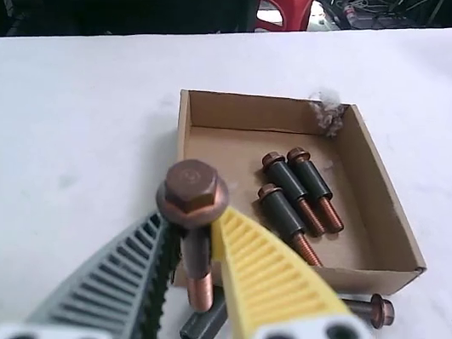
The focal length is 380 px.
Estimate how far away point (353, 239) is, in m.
0.297
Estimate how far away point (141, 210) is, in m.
0.300
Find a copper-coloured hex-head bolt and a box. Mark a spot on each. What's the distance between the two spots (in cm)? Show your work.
Copper-coloured hex-head bolt: pixel (379, 311), depth ≈ 24.6 cm
Box: pixel (227, 129), depth ≈ 36.3 cm
Gap across the image ≈ 14.9 cm
Depth gap = 36.3 - 24.6 = 11.7 cm
Total distance = sqrt(gap across the image^2 + depth gap^2) = sqrt(14.9^2 + 11.7^2) = 18.9 cm
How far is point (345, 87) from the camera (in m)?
0.467
